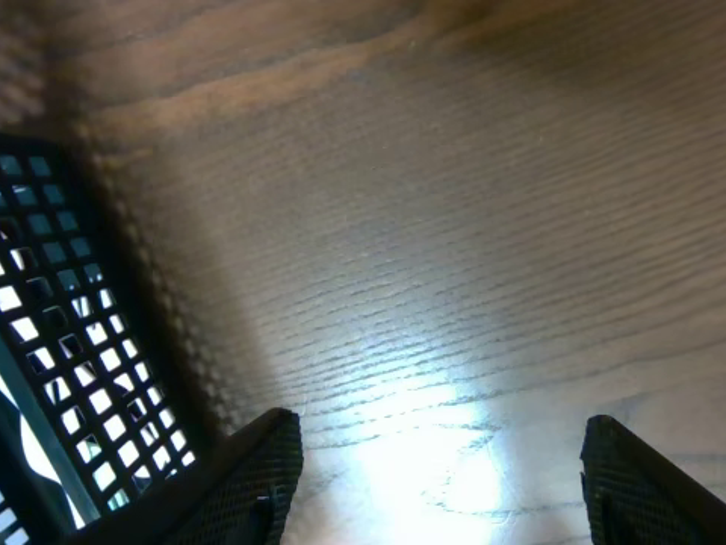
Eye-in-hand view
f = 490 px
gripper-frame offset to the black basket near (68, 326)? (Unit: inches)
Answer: 5.7 inches to the left / 1.1 inches down / 3.6 inches forward
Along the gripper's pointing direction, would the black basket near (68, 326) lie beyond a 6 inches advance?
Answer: Nope
